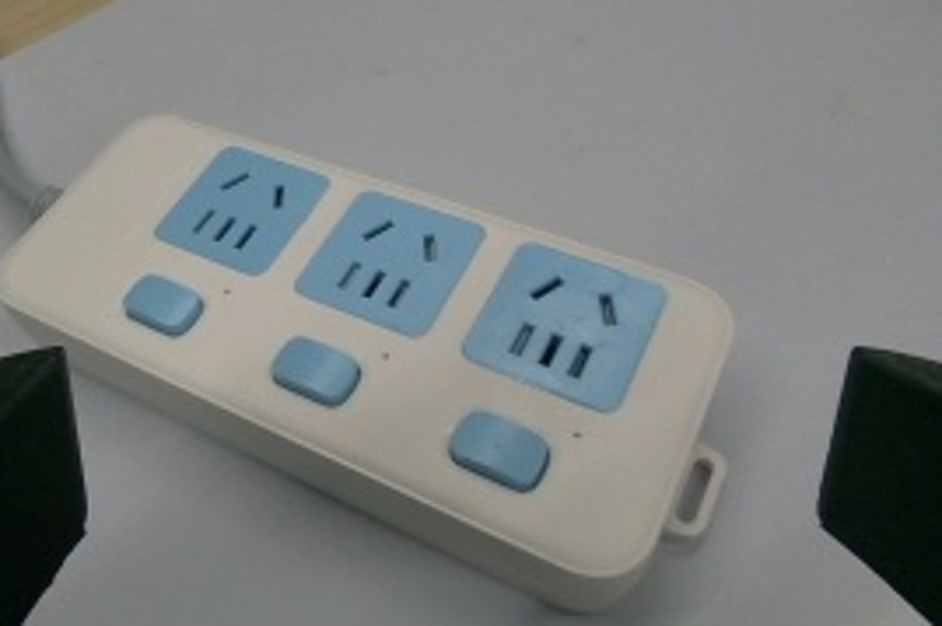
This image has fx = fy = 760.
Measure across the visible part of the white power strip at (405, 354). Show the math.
Actual span: about 17.6 cm
Opposite edges: (45, 211), (721, 481)
Span in the image = sqrt((721 - 45)^2 + (481 - 211)^2) = 728 px
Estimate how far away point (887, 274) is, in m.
0.189
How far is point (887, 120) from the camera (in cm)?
21.5
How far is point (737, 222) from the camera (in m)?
0.203
